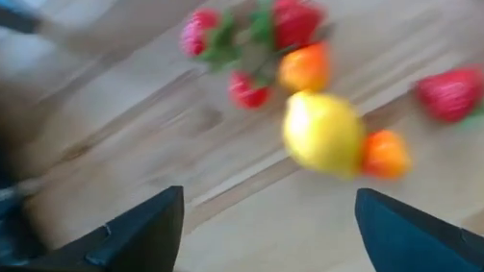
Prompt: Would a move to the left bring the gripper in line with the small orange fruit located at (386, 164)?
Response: No.

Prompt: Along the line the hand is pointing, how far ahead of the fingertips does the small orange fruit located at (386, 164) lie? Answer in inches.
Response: 3.0

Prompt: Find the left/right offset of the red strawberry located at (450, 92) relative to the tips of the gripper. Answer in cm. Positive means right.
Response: +11.1

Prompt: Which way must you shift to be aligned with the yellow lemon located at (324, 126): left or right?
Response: right

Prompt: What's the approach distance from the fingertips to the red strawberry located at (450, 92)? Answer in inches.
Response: 3.2

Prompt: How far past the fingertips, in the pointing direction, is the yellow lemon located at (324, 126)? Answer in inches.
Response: 2.9

